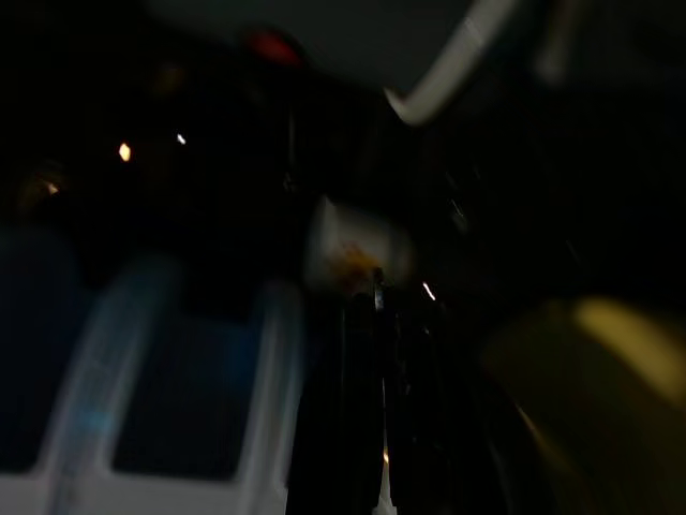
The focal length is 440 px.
- At what distance from the camera does the white cup at pixel (x=349, y=240) appear? Tell me briefly.
- About 0.377 m.
- What distance is the surface at (x=329, y=271) from the camera at? Tell me briefly.
- About 0.383 m from the camera.
- What's the depth to the surface at (x=619, y=19)? Tell me briefly.
- Close to 0.264 m.
- Which is closer: the surface at (x=445, y=83), the surface at (x=98, y=445)? Tell me briefly.
- The surface at (x=98, y=445), I think.
